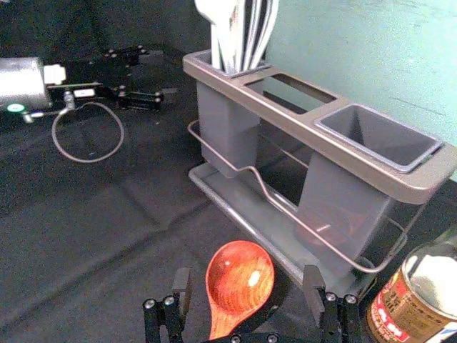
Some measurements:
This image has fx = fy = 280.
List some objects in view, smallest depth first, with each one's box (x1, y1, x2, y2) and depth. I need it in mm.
- gray utensil holder: [184, 51, 457, 282]; 157 mm
- brown labeled jar: [367, 225, 457, 343]; 178 mm
- white utensil: [250, 0, 279, 69]; 231 mm
- white utensil: [195, 0, 237, 74]; 237 mm
- white utensil: [233, 0, 246, 72]; 247 mm
- white utensil: [243, 0, 262, 71]; 248 mm
- white utensil: [211, 24, 221, 69]; 271 mm

